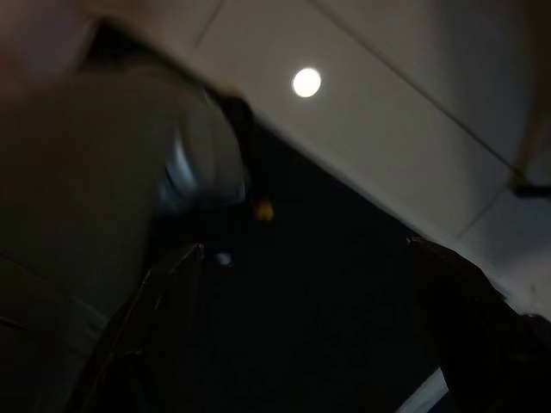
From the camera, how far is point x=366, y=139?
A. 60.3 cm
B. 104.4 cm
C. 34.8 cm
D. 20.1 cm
A

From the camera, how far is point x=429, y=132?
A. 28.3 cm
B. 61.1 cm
B

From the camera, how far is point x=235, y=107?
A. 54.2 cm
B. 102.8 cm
A

